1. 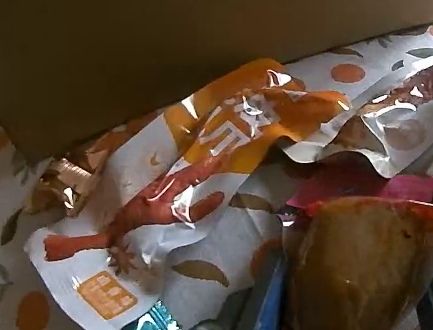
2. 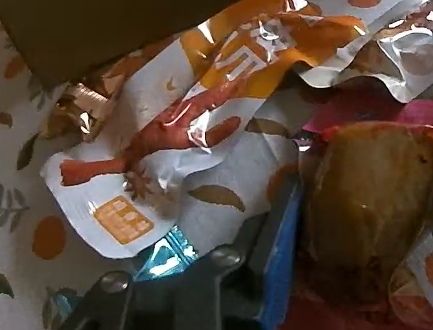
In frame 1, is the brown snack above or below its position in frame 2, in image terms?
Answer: below
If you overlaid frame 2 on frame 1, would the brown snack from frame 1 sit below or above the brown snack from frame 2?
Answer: below
